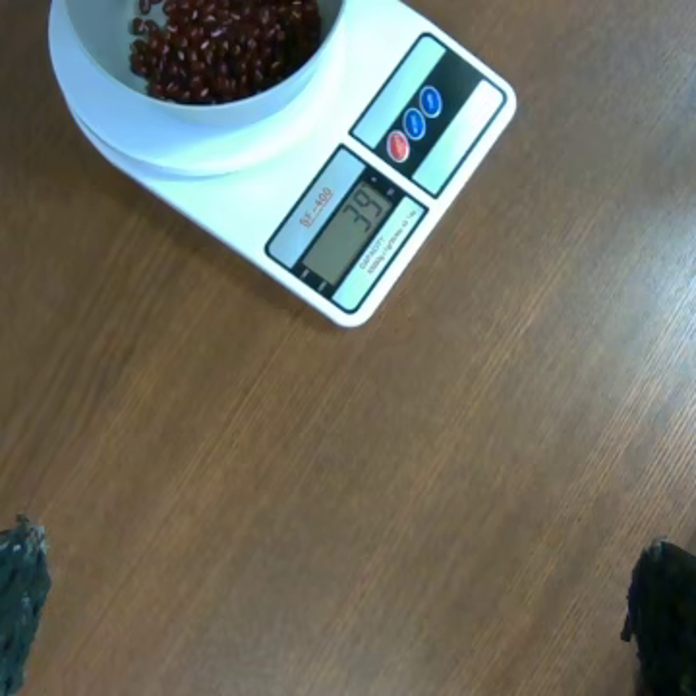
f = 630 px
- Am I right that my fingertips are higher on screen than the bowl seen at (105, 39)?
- No.
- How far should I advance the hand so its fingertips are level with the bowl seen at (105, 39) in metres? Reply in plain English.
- Counting only the direction the gripper points, the bowl is ahead of the jaw tips by 0.242 m.
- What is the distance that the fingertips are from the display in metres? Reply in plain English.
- The gap between the jaw tips and the display is about 0.242 m.
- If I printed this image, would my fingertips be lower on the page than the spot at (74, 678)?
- No.
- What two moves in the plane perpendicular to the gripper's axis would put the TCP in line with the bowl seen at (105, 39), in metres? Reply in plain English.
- The alignment correction needed for the bowl seen at (105, 39) in gripper coordinates is 0.110 m left and 0.074 m up.
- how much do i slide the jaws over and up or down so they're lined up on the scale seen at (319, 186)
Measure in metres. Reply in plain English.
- To point right at the scale, I need to shift 0.015 m left and 0.007 m up.
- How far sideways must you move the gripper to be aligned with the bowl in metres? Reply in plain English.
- Relative to the jaws, the side-to-side position of the bowl is 0.110 m left.
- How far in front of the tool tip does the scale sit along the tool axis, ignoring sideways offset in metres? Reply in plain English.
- Projected onto the approach axis, the distance from the fingertips to the scale comes to 0.246 m.
